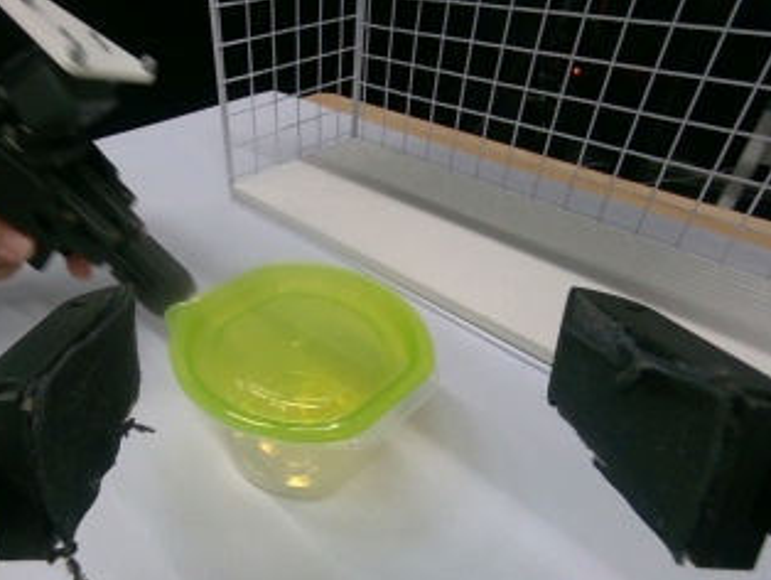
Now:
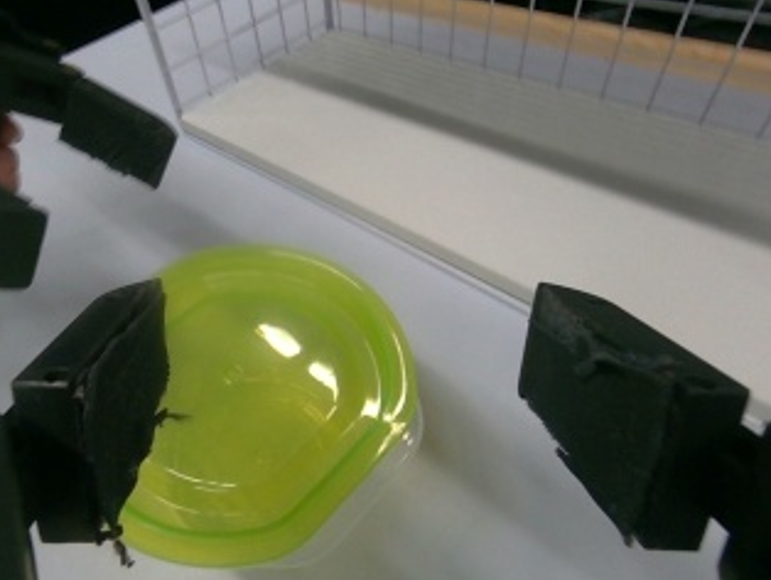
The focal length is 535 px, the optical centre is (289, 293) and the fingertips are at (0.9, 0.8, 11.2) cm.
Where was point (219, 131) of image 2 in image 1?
[265, 198]
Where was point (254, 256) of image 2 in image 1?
[313, 271]
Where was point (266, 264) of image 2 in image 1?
[323, 276]
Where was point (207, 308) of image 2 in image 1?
[274, 304]
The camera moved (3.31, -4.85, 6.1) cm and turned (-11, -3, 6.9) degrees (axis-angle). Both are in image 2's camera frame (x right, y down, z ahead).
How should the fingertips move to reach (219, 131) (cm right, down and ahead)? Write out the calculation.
In image 1: (265, 198)
Lens distortion: small
With the camera's turn undone = (265, 198) rotated by (11, 3, -6.9) degrees = (274, 90)
Shift in x = 274 - 219 = 55 px
Pixels from centre = 274 - 289 = -15 px
Depth = (focal length * move right - pixels from centre * move ahead) / shift = (535 * 3.31 - (-15) * 6.1) / 55 = (1770.85 - (-91.5)) / 55 = 1862.35 / 55 = 33.9 cm
Right of the camera = (x - centre x) * depth / focal length = (219 - 289) * 33.9 / 535 = -4.4 cm
Down from the camera = (y - centre y) * depth / focal length = (131 - 293) * 33.9 / 535 = -10.3 cm
From the fingertips = (right, down, depth) - fingertips = (-4.4, -10.3, 33.9) - (0.9, 0.8, 11.2) = (-5.3, -11.1, 22.7) cm
Is that point where the fingertips would close? no
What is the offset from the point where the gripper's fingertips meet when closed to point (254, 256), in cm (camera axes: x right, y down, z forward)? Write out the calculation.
In image 1: (313, 271)
Lens distortion: small
With the camera's turn undone = (313, 271) rotated by (11, 3, -6.9) degrees = (333, 161)
Shift in y = 161 - 256 = -95 px
Pixels from centre = 161 - 293 = -132 px
Depth = (focal length * move down - pixels from centre * move ahead) / shift = (535 * (-4.85) - (-132) * 6.1) / (-95) = (-2594.75 - (-805.2)) / (-95) = -1789.55 / (-95) = 18.8 cm
Right of the camera = (x - centre x) * depth / focal length = (254 - 289) * 18.8 / 535 = -1.2 cm
Down from the camera = (y - centre y) * depth / focal length = (256 - 293) * 18.8 / 535 = -1.3 cm
From the fingertips = (right, down, depth) - fingertips = (-1.2, -1.3, 18.8) - (0.9, 0.8, 11.2) = (-2.1, -2.1, 7.6) cm
Is that point where the fingertips would close? no
